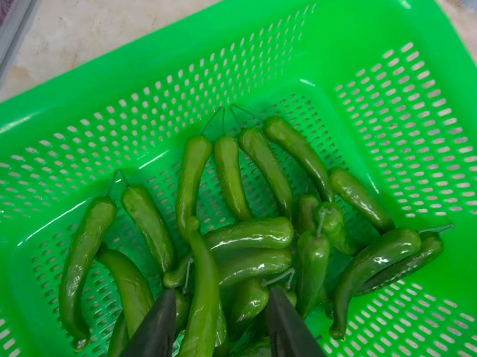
how much up/down does the arm need to go, in the gripper frame, to face the green perforated basket at 368,31 straight on
Give it in centimeters. Round it.
9 centimetres up in the tool frame.
The green perforated basket at 368,31 — left of the gripper or not? (yes/no)
no
Along the approach vector, what's the offset from the TCP to the green perforated basket at 368,31? Give it in centimeters. Round it.
That'd be 14 centimetres.
